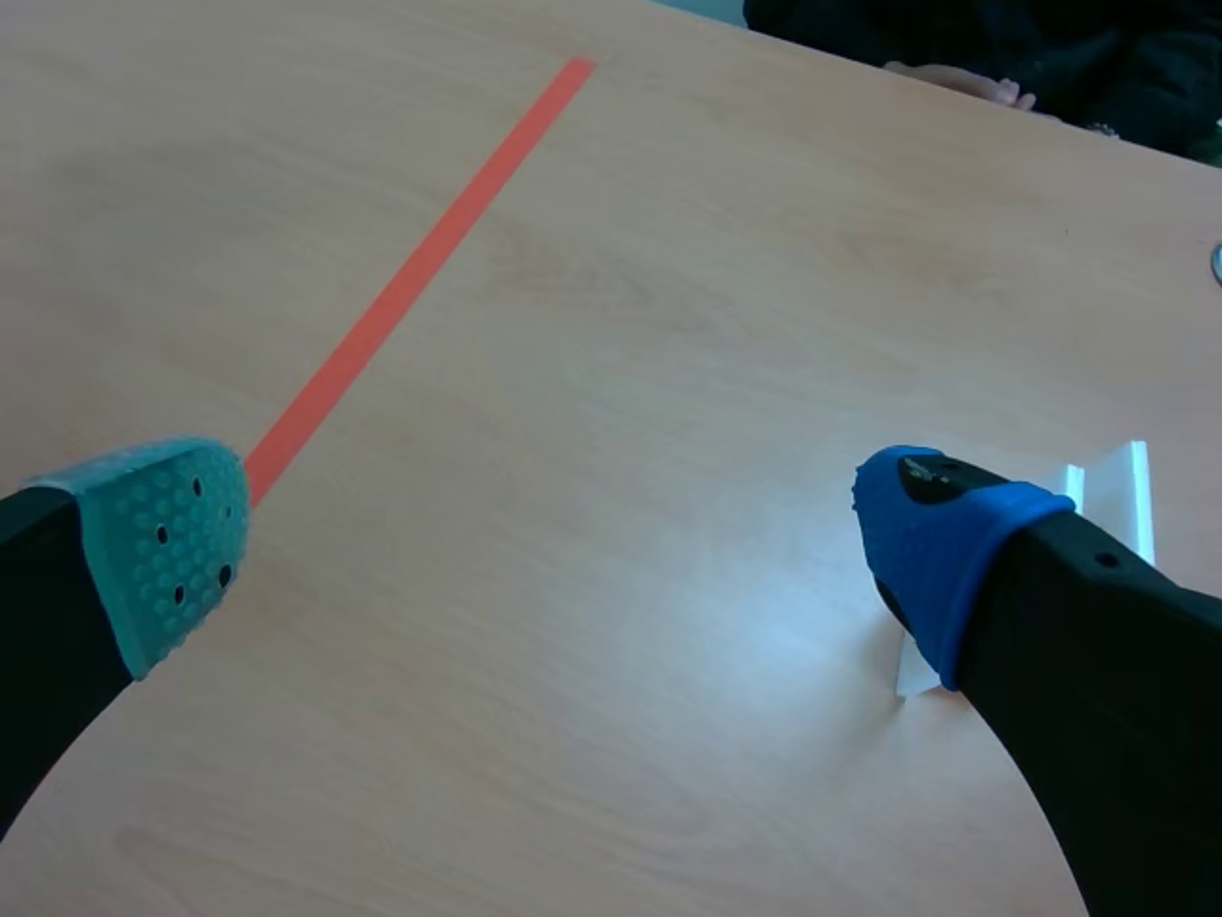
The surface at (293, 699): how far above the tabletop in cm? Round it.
Its height is 0 cm.

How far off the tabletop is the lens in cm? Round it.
The camera is at 33 cm.

